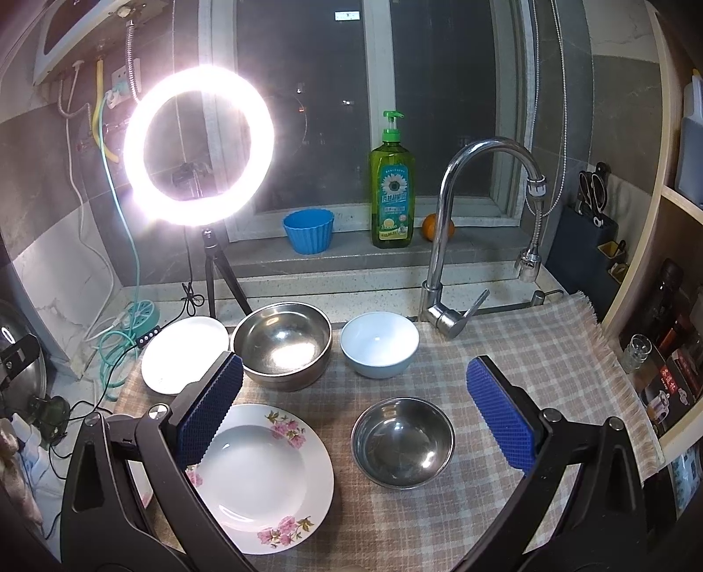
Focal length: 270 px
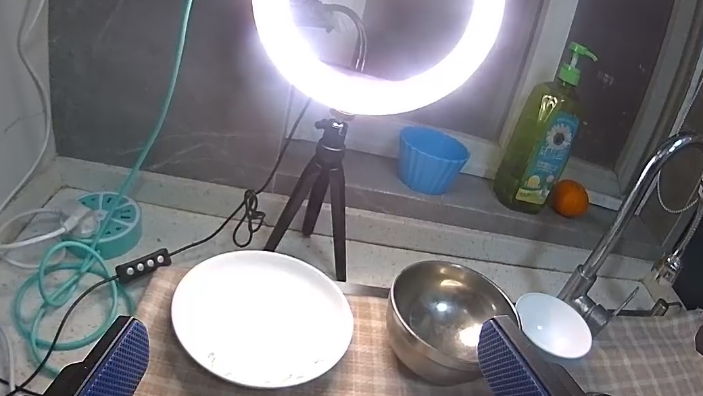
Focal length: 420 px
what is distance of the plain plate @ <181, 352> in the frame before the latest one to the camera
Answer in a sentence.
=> It's about 413 millimeters away.
